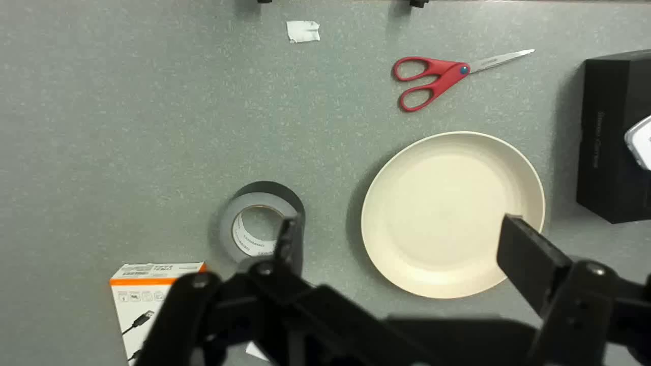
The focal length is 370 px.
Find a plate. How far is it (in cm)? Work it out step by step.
Pixel: (447, 203)
Opposite edges: (396, 286), (505, 141)
Apparent span = √((505 − 396)² + (286 − 141)²) = 181 px
Physical span ≈ 25.5 cm
Distance from the camera = focal length × physical span / apparent span = 370 × 25.5 / 181 = 52.1 cm
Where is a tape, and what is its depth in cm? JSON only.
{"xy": [229, 226], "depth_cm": 50.8}
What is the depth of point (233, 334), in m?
0.12
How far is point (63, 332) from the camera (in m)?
0.64
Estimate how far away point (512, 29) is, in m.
0.47
